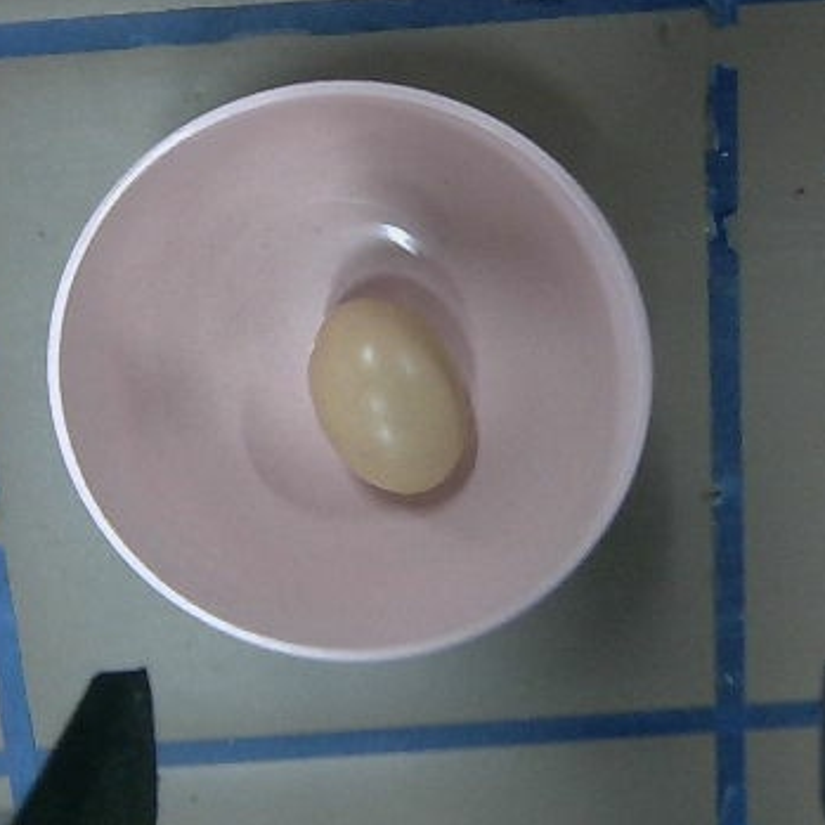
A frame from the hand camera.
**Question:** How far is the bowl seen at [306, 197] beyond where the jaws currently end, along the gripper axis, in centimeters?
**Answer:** 17.0 cm

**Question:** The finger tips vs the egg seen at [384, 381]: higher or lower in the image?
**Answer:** Lower

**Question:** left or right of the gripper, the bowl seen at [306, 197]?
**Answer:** Left

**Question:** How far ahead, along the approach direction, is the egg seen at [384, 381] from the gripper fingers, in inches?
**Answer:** 5.9 in

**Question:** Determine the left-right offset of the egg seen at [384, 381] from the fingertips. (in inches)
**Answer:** Left 0.6 in

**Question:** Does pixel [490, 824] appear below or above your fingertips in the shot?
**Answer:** Below

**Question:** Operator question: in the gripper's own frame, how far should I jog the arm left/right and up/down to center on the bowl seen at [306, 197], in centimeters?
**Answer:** Left 3.9 cm, up 7.1 cm

